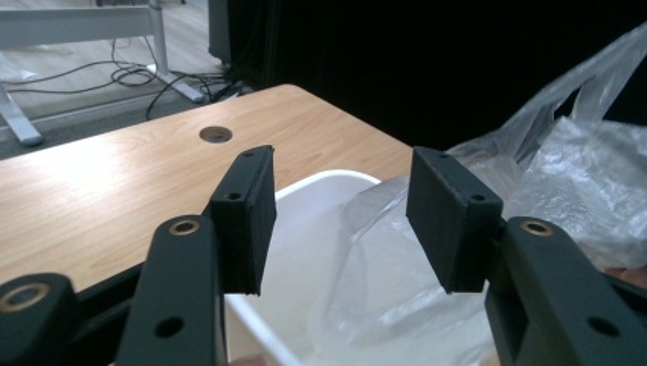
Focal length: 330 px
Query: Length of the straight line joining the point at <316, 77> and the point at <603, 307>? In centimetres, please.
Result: 158 centimeters
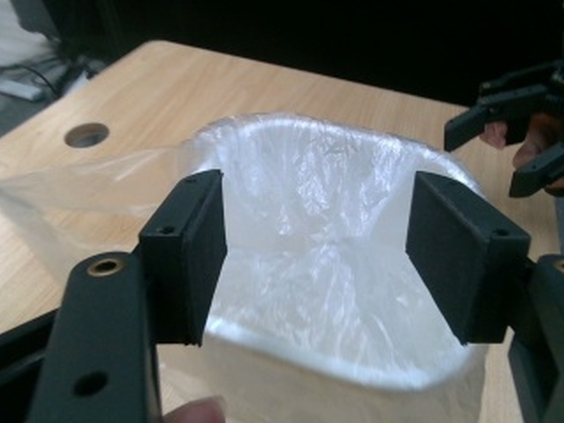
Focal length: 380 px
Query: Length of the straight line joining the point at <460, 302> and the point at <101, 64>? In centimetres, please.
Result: 196 centimeters
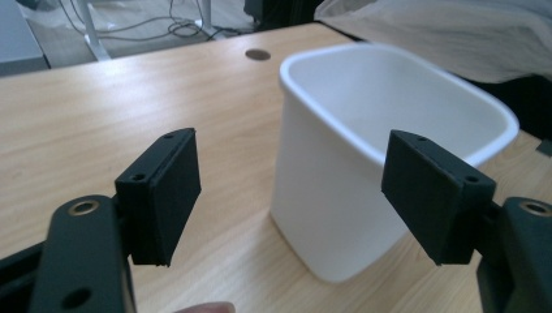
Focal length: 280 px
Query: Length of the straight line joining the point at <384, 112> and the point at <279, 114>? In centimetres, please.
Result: 18 centimeters
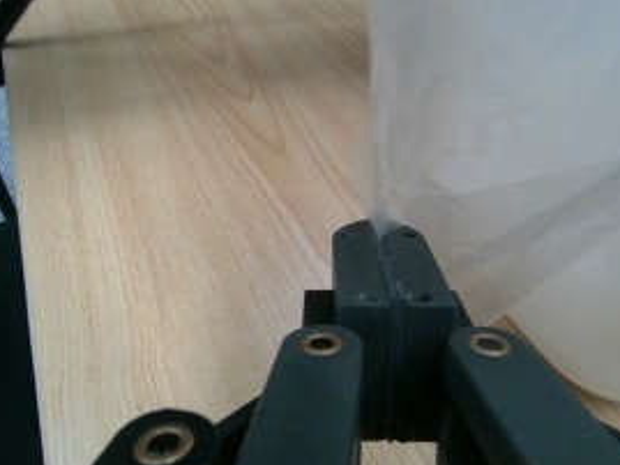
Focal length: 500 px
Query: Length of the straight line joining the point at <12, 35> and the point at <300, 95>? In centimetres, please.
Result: 17 centimeters
